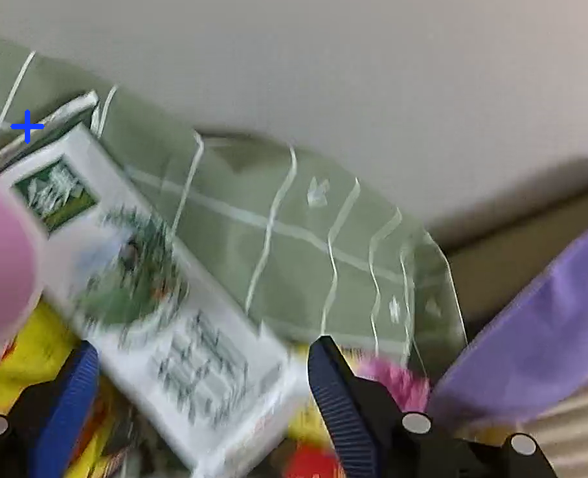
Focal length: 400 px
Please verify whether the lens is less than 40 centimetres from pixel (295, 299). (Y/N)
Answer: Y.
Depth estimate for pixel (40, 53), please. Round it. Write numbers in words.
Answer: Fourteen centimetres.
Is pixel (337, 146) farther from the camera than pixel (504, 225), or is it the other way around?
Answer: Pixel (504, 225).
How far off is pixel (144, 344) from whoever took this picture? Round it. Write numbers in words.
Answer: Twelve centimetres.
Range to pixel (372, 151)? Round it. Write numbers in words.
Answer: Twenty-three centimetres.
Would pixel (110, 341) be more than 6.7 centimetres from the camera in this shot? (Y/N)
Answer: Y.
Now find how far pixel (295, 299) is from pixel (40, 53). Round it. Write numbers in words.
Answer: Seventeen centimetres.
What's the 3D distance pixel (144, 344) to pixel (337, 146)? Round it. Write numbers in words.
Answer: Sixteen centimetres.
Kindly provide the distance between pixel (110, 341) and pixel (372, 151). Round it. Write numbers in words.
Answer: Eighteen centimetres.
